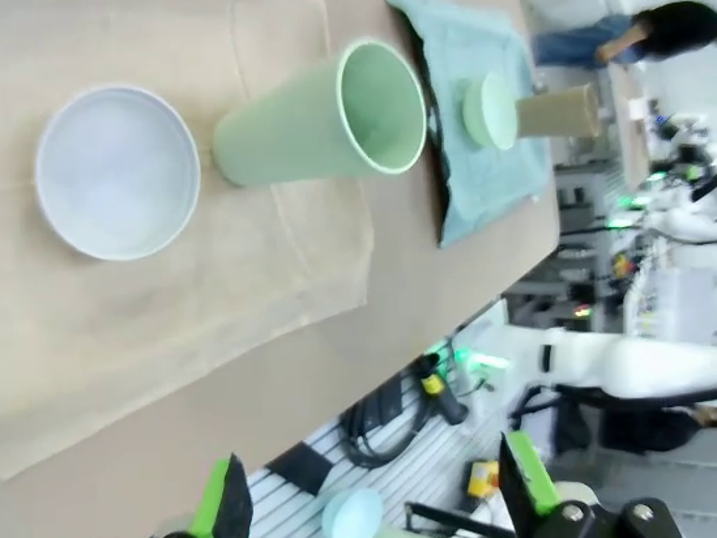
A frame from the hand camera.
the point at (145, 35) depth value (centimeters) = 31.4
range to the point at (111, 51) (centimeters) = 29.4
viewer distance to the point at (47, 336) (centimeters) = 27.4
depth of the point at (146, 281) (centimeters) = 34.1
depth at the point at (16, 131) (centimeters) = 24.6
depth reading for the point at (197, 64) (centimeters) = 35.6
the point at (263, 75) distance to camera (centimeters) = 41.3
